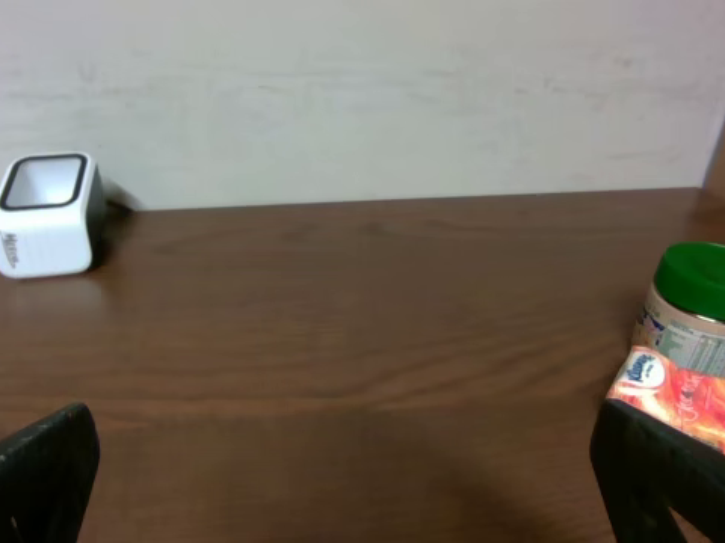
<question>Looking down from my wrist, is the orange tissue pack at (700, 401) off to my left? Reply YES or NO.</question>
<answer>NO.</answer>
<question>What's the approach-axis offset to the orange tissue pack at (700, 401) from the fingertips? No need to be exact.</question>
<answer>Around 6 inches to go.</answer>
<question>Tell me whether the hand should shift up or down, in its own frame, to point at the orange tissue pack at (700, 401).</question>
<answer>It's down.</answer>
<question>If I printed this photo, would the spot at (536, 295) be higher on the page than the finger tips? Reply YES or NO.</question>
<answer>YES.</answer>
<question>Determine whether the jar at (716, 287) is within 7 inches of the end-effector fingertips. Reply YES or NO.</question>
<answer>NO.</answer>
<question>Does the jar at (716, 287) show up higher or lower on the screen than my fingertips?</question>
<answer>In the image, the jar at (716, 287) appears higher than the fingertips.</answer>
